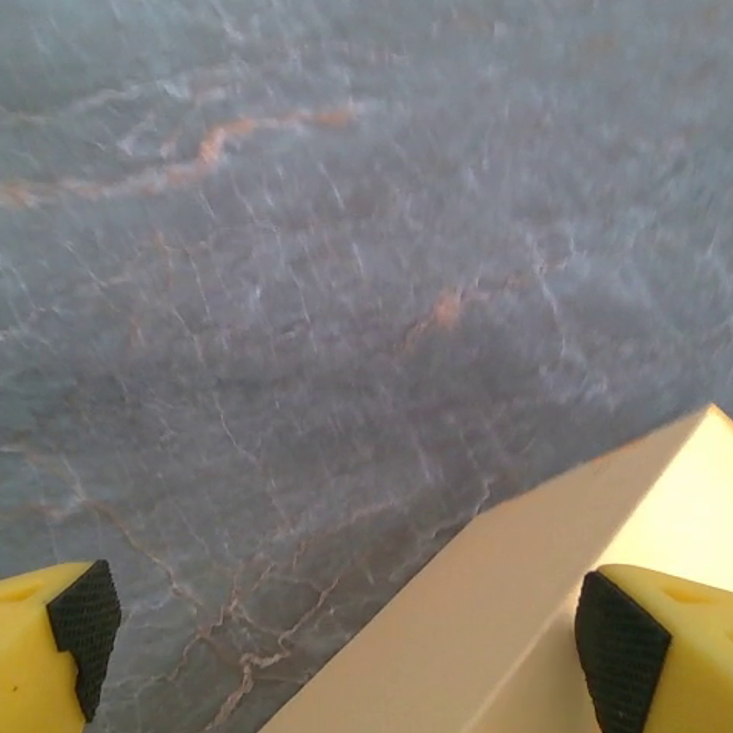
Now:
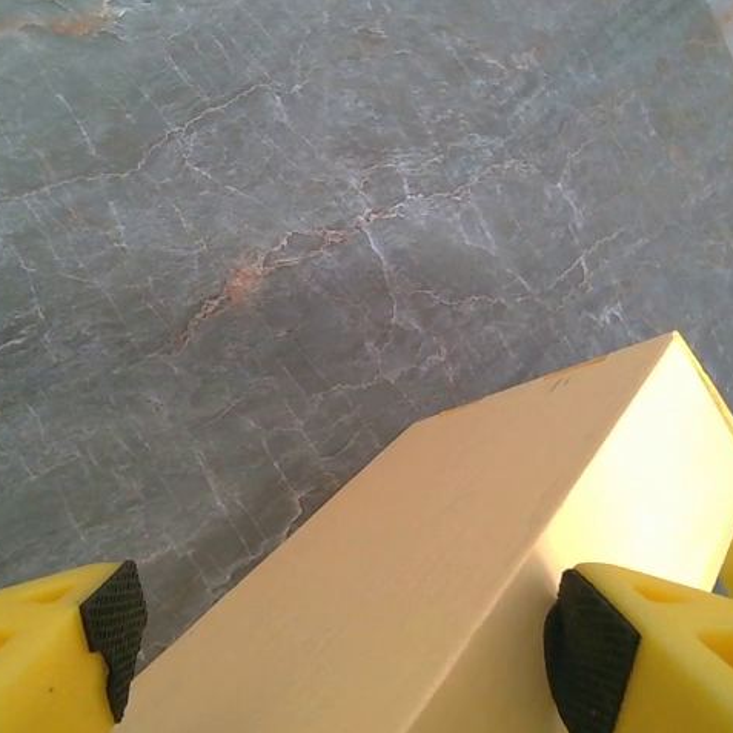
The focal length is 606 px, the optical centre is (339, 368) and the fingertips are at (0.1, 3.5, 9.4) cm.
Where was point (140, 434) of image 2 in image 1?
[372, 412]
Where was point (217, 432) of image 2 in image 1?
[427, 421]
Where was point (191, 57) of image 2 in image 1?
[409, 141]
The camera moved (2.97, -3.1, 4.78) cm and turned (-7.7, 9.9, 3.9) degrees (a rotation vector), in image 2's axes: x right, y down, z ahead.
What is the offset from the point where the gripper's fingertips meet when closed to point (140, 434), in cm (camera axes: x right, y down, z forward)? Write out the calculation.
Match in image 1: (372, 412)
Lens distortion: small
Without the rotation = (372, 412) rotated by (7.7, -9.9, -3.9) degrees = (267, 332)
Shift in x = 267 - 140 = 127 px
Pixels from centre = 267 - 339 = -72 px
Depth = (focal length × move right - pixels from centre × move ahead) / shift = (606 × 2.97 - (-72) × 4.78) / 127 = (1799.82 - (-344.16)) / 127 = 2143.98 / 127 = 16.9 cm
Right of the camera = (x - centre x) × depth / focal length = (140 - 339) × 16.9 / 606 = -5.5 cm
Down from the camera = (y - centre y) × depth / focal length = (434 - 368) × 16.9 / 606 = 1.8 cm
Offset = (right, down, depth) - fingertips = (-5.5, 1.8, 16.9) - (0.1, 3.5, 9.4) = (-5.6, -1.7, 7.5) cm
Is that point where the fingertips would close? no
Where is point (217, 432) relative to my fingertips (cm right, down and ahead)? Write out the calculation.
Match in image 1: (427, 421)
Lens distortion: small
Without the rotation = (427, 421) rotated by (7.7, -9.9, -3.9) degrees = (322, 337)
Shift in x = 322 - 217 = 105 px
Pixels from centre = 322 - 339 = -17 px
Depth = (focal length × move right - pixels from centre × move ahead) / shift = (606 × 2.97 - (-17) × 4.78) / 105 = (1799.82 - (-81.26)) / 105 = 1881.08 / 105 = 17.9 cm
Right of the camera = (x - centre x) × depth / focal length = (217 - 339) × 17.9 / 606 = -3.6 cm
Down from the camera = (y - centre y) × depth / focal length = (432 - 368) × 17.9 / 606 = 1.9 cm
Offset = (right, down, depth) - fingertips = (-3.6, 1.9, 17.9) - (0.1, 3.5, 9.4) = (-3.7, -1.6, 8.5) cm
Is that point where the fingertips would close? no
